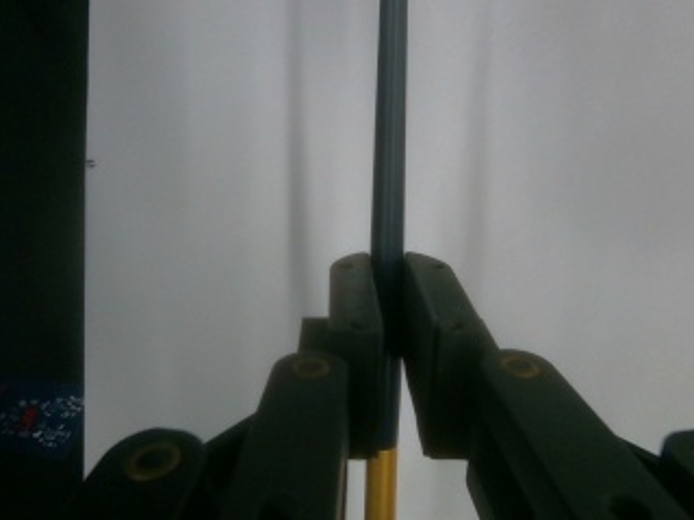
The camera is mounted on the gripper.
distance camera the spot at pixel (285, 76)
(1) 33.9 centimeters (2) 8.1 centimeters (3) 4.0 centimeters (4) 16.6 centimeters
4
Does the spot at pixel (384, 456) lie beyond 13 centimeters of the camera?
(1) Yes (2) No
2
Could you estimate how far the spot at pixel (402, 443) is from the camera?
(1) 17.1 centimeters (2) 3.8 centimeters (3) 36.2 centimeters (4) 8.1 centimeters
1
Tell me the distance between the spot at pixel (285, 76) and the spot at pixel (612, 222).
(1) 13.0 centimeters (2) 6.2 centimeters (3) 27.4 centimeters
1
